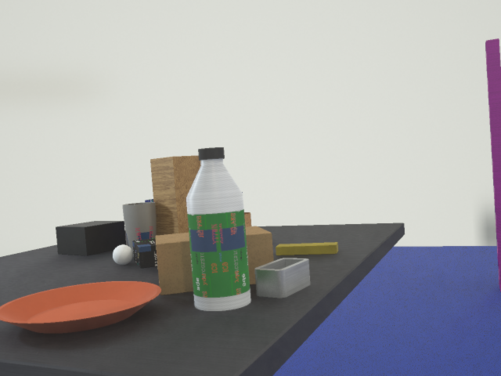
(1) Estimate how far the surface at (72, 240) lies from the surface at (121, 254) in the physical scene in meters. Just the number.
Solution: 0.24
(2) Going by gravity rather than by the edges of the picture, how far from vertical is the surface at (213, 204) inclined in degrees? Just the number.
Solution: 0
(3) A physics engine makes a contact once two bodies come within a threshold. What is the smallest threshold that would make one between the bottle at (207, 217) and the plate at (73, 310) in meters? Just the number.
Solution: 0.04
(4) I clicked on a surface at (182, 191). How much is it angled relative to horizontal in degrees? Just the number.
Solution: 90
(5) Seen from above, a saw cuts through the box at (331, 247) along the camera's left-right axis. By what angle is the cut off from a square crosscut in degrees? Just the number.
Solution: 75
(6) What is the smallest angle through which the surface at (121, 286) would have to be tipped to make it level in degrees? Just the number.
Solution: 32
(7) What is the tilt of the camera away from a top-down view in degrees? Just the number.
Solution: 88
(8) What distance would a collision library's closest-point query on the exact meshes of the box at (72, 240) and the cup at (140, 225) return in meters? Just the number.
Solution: 0.09
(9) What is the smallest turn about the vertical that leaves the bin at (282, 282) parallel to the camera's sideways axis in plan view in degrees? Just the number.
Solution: 57
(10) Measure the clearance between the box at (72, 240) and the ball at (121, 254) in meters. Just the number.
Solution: 0.17
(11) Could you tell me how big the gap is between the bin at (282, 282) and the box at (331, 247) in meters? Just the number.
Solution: 0.21
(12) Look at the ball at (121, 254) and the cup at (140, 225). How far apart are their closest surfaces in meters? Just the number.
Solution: 0.06
